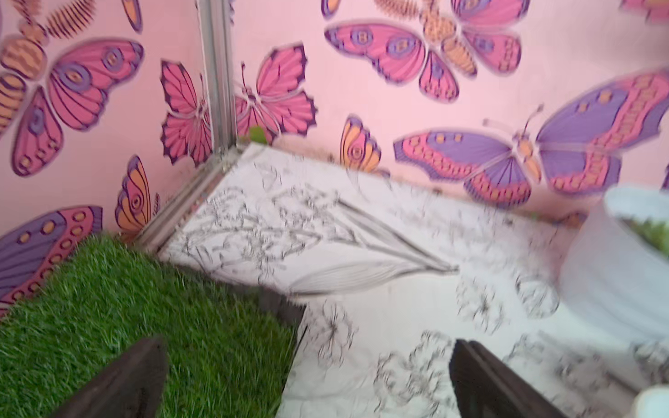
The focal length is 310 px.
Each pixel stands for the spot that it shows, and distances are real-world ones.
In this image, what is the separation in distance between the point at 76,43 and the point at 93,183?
5.39 inches

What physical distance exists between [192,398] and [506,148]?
0.46m

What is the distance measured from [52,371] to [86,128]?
0.21 metres

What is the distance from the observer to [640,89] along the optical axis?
373 millimetres

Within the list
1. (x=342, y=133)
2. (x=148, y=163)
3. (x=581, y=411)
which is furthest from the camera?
(x=342, y=133)

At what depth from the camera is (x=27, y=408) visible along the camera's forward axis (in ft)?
0.69

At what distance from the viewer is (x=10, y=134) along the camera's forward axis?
0.756ft

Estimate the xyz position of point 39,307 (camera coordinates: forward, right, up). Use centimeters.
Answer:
(26.2, -26.6, -8.4)

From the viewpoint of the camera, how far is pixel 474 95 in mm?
419

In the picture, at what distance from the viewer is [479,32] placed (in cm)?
37.5

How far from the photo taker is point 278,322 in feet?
0.92

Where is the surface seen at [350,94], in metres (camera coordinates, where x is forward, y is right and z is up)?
(0.457, 0.023, 0.164)

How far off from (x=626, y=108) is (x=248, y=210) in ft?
1.58

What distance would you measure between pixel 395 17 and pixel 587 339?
1.322ft

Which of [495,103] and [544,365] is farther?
[495,103]

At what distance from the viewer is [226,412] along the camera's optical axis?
0.23m

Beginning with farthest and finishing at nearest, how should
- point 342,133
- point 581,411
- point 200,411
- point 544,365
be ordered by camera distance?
1. point 342,133
2. point 544,365
3. point 581,411
4. point 200,411

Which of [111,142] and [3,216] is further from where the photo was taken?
[111,142]

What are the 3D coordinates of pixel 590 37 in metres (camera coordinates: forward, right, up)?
(0.354, 0.286, 0.181)

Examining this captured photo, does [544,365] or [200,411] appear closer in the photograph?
[200,411]

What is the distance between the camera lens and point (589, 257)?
13.27 inches

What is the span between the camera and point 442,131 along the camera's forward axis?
0.46 metres

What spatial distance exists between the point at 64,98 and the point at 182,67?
0.575 ft
